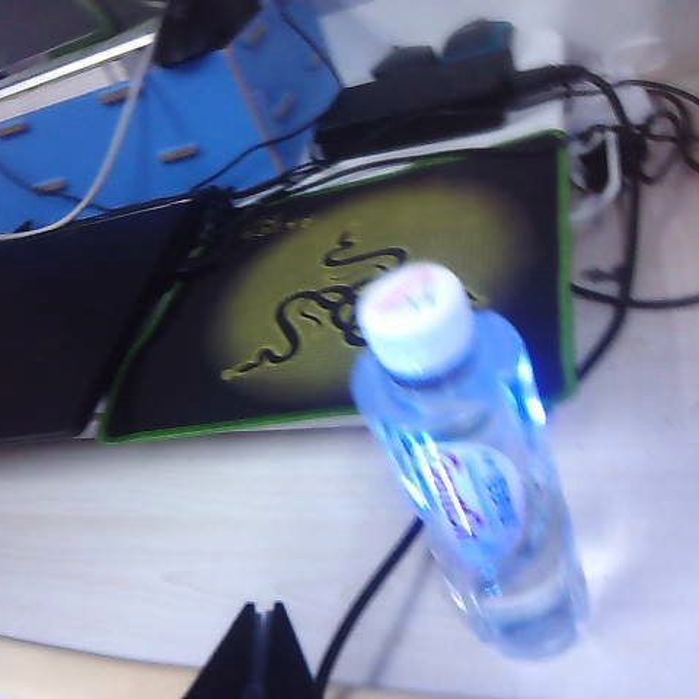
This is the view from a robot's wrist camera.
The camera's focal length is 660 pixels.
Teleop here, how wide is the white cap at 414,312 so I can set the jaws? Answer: Something like 3.1 cm.
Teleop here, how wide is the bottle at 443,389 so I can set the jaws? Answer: Something like 4.9 cm.
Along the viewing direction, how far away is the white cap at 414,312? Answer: Close to 18.8 cm.
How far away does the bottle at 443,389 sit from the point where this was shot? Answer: Approximately 19.9 cm.
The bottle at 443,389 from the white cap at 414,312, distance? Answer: ~2.7 cm
